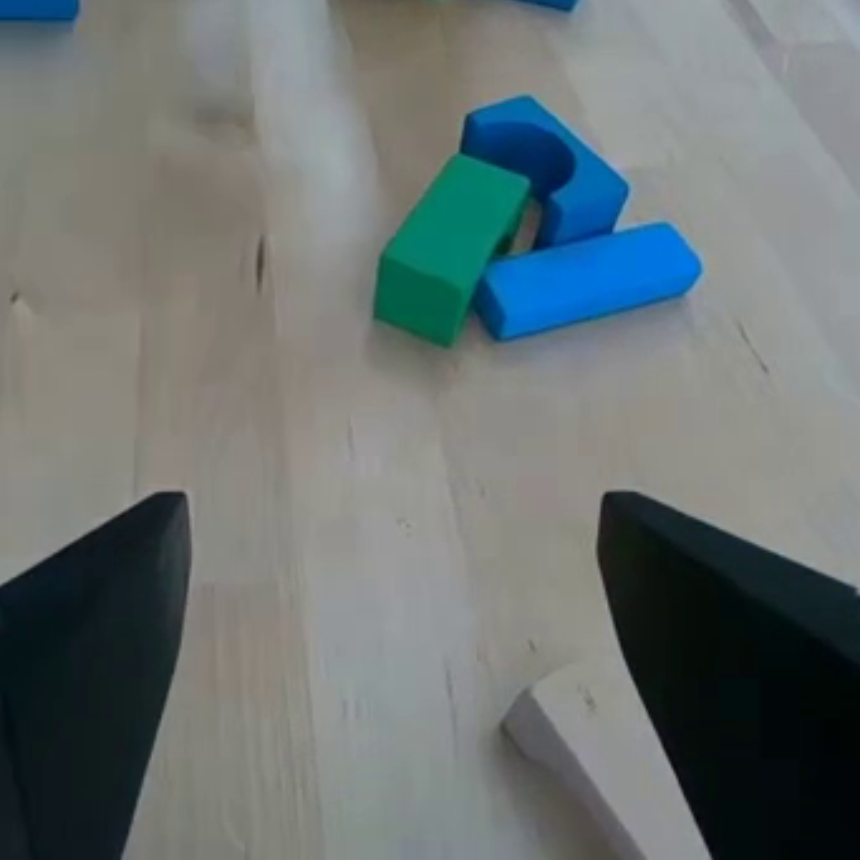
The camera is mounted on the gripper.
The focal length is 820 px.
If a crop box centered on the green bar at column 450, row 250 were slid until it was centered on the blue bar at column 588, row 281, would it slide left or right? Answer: right
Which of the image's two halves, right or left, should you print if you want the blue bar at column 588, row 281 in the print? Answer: right
